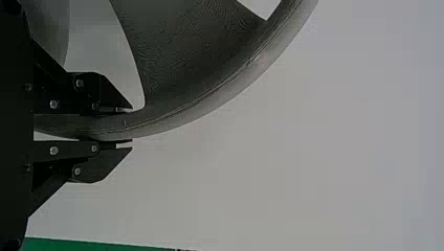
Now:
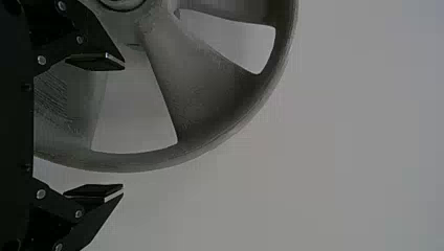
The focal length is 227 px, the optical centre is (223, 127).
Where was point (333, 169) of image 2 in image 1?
[350, 141]
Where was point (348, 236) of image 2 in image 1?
[365, 217]
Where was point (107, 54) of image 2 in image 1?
moved
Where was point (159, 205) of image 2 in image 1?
[154, 178]
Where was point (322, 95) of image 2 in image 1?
[339, 55]
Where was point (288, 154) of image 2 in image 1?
[298, 123]
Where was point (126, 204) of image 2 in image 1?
[119, 177]
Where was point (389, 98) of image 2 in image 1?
[421, 58]
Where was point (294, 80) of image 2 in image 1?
[307, 37]
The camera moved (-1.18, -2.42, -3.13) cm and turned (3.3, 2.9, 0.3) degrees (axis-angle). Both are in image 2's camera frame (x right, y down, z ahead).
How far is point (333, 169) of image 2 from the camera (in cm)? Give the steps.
Same point in image 1: (350, 141)
Lens distortion: small
Corrected for the turn = (350, 141) rotated by (-3.3, -2.9, -0.3) degrees = (336, 153)
Parallax in y = 153 - 169 = -16 px
Pixels from centre = 153 - 127 = 26 px
Depth = (focal length * move down - pixels from centre * move ahead) / parallax = (227 * (-2.42) - 26 * (-3.13)) / (-16) = (-549.34 - (-81.38)) / (-16) = -467.96 / (-16) = 29.2 cm
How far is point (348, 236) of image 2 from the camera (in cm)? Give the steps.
Same point in image 1: (365, 217)
Lens distortion: small
Corrected for the turn = (365, 217) rotated by (-3.3, -2.9, -0.3) degrees = (353, 229)
Parallax in y = 229 - 236 = -7 px, too small to triangulate
Estimated depth ≈ 28.2 cm
